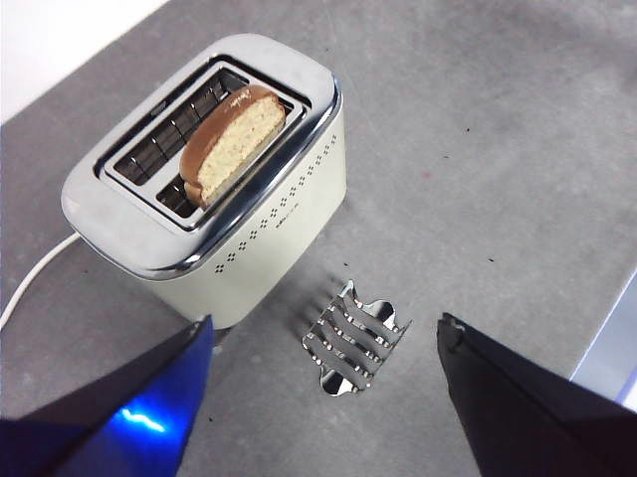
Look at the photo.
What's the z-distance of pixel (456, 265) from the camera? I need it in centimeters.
51.7

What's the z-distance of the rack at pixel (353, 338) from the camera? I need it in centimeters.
48.7

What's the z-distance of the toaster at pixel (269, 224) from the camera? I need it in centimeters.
39.9

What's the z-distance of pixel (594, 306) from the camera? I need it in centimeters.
48.4

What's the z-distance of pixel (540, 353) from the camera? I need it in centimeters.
46.8

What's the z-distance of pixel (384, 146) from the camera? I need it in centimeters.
60.1

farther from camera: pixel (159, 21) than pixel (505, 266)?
yes

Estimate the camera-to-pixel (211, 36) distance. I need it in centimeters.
71.3

